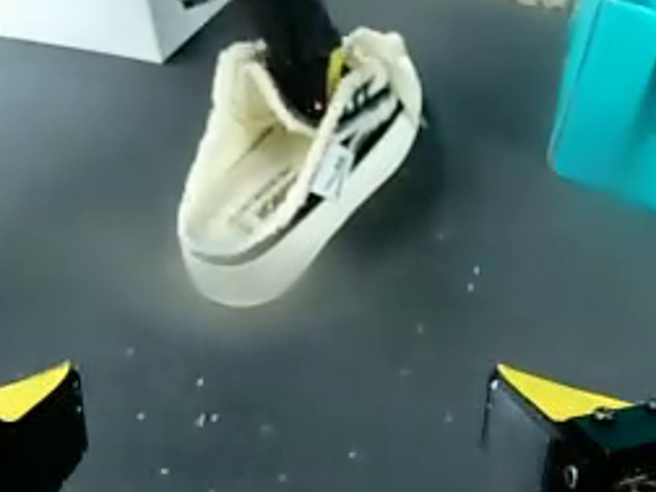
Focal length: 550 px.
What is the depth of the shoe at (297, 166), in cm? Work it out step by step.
Actual size ≈ 12.0 cm
Endpoints: (202, 142), (376, 187)
Size in pixels = √((376 - 202)² + (187 - 142)²) = 180 px
Distance from the camera = focal length · actual size / size in pixels = 550 · 12.0 / 180 = 36.7 cm
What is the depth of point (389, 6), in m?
0.595
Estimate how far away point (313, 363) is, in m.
0.305
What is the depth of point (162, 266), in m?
0.359
